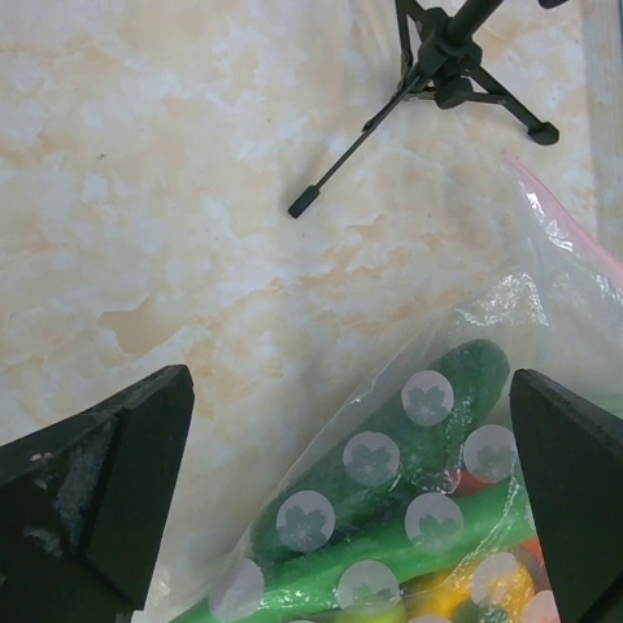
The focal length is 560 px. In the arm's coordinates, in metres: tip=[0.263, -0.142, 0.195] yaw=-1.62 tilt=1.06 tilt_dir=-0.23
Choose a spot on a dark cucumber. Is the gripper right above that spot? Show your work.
Dark cucumber: at (388, 464)
Where the gripper would land: (247, 393)
Gap right in the picture ≈ 0.063 m
Gap up in the picture ≈ -0.035 m
Picture right, in the arm's axes = (cos(yaw), sin(yaw)) = (cos(-1.62), sin(-1.62)) = (-0.049, -0.999)
Picture up, in the arm's axes = (-sin(yaw), cos(yaw)) = (0.999, -0.049)
Move = gap right × picture right + gap up × picture up = 0.063 × (-0.049, -0.999) + (-0.035) × (0.999, -0.049) = (-0.038, -0.061) m
Goal = tip + move = (0.263, -0.142) + (-0.038, -0.061) = (0.225, -0.203) m
Length of the move = √((-0.038)² + (-0.061)²) = 0.072 m
Lined up (within 0.02 m)? 0.072 ≥ 0.02, so no
